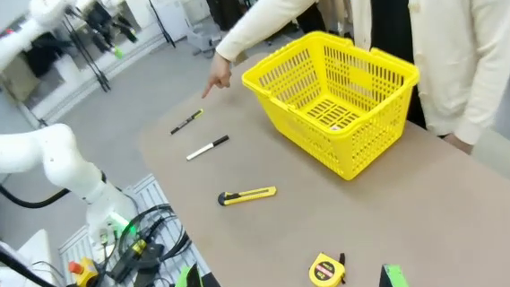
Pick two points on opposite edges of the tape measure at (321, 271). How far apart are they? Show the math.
Physical size ≈ 6.5 cm
Edges: (309, 271), (344, 271)
Size in pixels = 344 - 309 = 35 px
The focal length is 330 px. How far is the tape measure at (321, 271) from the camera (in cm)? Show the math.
Distance = focal length * physical size / size in pixels = 330 * 6.5 / 35 = 61.3 cm
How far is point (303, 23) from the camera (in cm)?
217.2
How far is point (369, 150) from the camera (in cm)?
67.2
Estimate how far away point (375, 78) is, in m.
0.73
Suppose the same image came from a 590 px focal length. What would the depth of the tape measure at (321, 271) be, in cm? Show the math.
Distance = focal length * physical size / size in pixels = 590 * 6.5 / 35 = 109.6 cm
